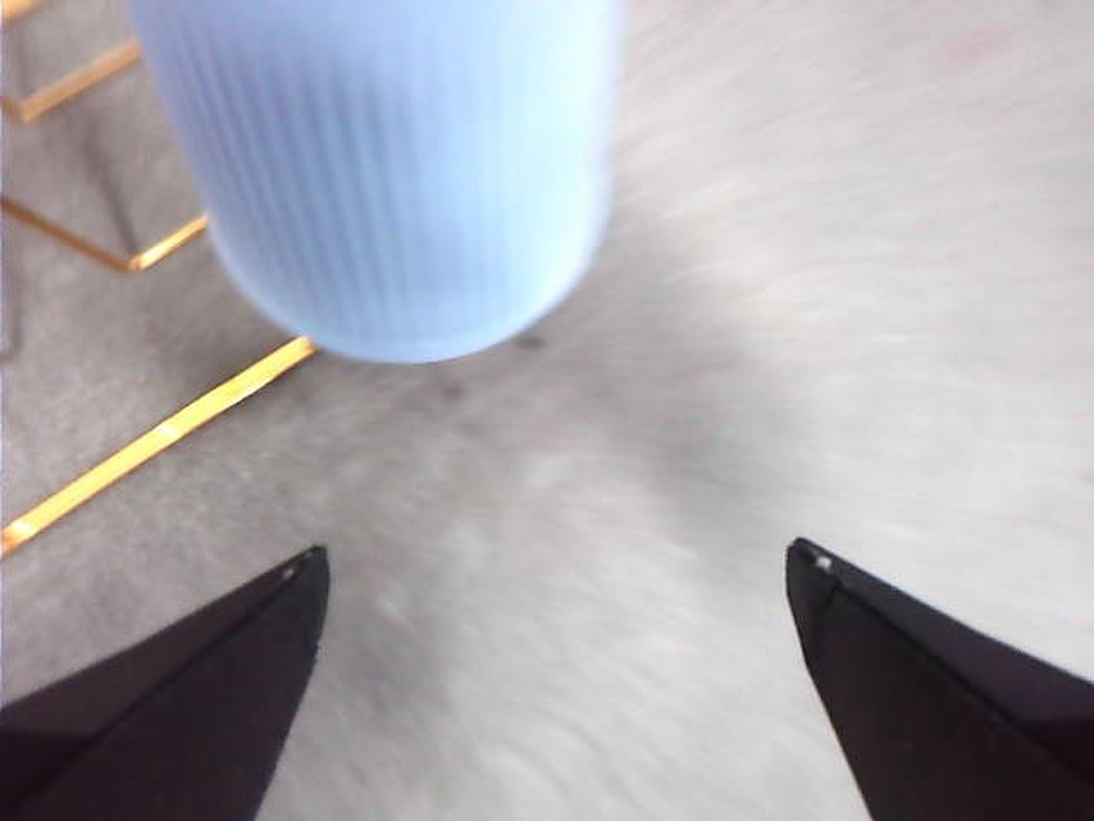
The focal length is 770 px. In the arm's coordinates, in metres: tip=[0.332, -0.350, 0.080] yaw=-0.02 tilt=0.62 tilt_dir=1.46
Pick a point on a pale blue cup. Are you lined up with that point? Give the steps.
Pale blue cup: at (397, 158)
Going straight down, the gripper lands at: (544, 584)
Gap right in the image ≈ -0.025 m
Gap up in the image ≈ 0.058 m
Image right, in the arm's axes = (cos(yaw), sin(yaw)) = (cos(-0.02), sin(-0.02)) = (1.000, -0.020)
Image up, in the arm's axes = (-sin(yaw), cos(yaw)) = (0.020, 1.000)
Move = gap right · image right + gap up · image up = -0.025 · (1.000, -0.020) + 0.058 · (0.020, 1.000) = (-0.024, 0.059) m
New position = tip + move = (0.332, -0.350) + (-0.024, 0.059) = (0.308, -0.291) m
Length of the move = √((-0.024)² + 0.059²) = 0.064 m
Lined up (within 0.02 m)? 0.064 ≥ 0.02, so no
